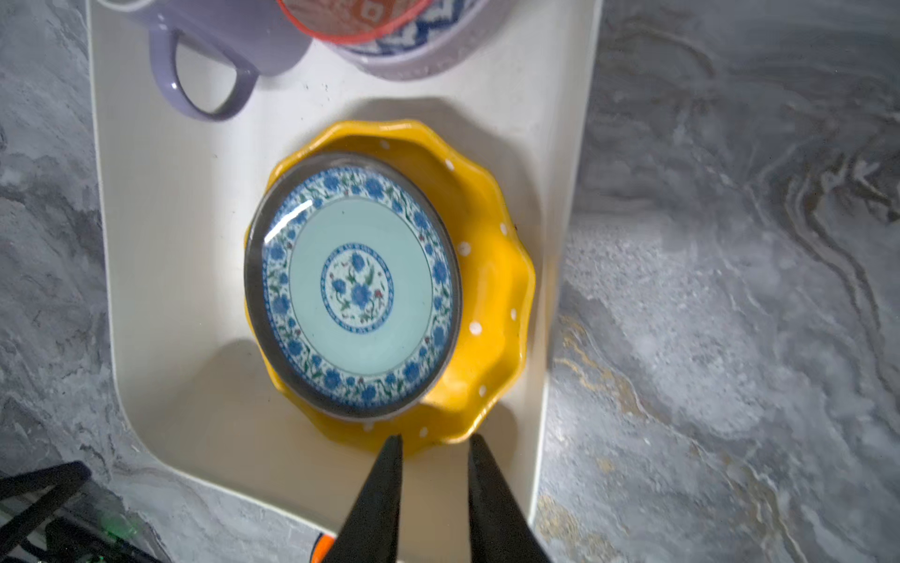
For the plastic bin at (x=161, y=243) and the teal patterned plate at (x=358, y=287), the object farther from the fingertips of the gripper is the plastic bin.
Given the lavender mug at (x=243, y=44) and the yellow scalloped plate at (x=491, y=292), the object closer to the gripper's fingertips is the yellow scalloped plate.
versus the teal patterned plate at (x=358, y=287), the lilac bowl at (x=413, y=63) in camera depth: closer
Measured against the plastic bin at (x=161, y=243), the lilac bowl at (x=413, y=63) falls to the right in the image.
